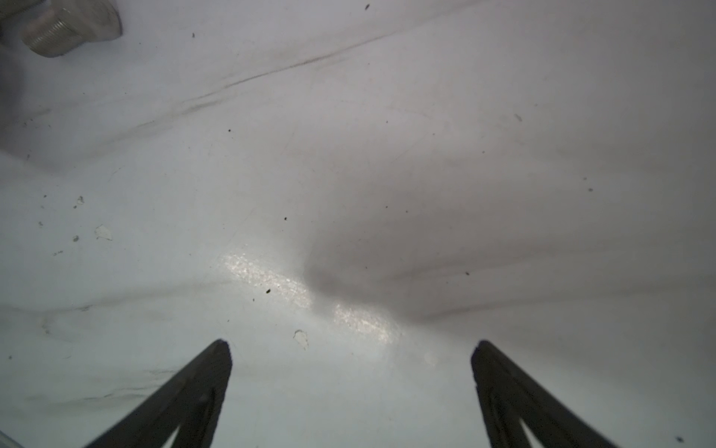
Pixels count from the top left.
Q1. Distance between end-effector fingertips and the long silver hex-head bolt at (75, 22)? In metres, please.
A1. 0.193

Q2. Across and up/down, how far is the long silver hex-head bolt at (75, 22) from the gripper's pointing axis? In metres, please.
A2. left 0.132 and up 0.110

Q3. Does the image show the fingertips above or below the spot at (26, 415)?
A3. above

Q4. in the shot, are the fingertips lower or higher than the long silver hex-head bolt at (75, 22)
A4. lower

